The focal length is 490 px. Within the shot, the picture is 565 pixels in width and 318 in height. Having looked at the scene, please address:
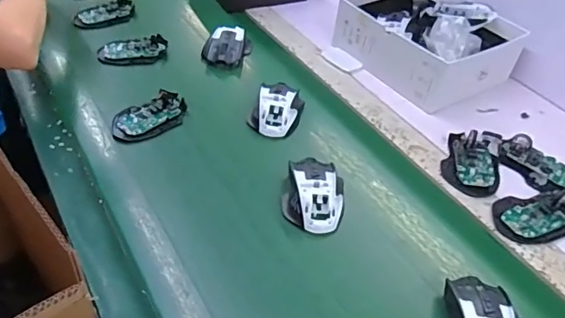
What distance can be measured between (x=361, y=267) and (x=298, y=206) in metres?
0.10

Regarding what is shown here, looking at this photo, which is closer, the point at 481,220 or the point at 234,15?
the point at 481,220

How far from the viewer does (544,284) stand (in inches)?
22.04

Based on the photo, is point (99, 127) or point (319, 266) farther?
point (99, 127)

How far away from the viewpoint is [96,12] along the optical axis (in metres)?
0.91

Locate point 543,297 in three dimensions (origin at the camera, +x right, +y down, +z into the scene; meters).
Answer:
(0.276, 0.149, 0.544)

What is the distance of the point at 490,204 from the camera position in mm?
648

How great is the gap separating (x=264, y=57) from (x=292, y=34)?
0.309ft

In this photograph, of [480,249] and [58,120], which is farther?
[58,120]

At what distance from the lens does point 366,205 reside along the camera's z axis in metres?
0.62

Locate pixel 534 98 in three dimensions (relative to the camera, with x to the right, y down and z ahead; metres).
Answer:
(0.401, -0.095, 0.845)

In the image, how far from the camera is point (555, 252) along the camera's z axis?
0.60 m

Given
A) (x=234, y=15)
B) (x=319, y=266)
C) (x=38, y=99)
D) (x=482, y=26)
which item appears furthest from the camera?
(x=234, y=15)

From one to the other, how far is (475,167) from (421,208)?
112 mm

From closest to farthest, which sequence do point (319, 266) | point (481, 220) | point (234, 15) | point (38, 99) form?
point (319, 266) < point (481, 220) < point (38, 99) < point (234, 15)

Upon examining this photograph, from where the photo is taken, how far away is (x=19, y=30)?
64.0cm

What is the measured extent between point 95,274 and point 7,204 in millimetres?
380

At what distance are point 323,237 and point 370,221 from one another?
6.2 cm

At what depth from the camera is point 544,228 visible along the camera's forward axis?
0.62 meters

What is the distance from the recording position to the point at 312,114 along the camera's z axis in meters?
0.76

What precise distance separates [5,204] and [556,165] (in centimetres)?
83.1

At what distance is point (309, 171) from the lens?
61.3 centimetres

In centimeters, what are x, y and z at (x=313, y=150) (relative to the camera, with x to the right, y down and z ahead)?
(4.1, -1.0, 69.1)
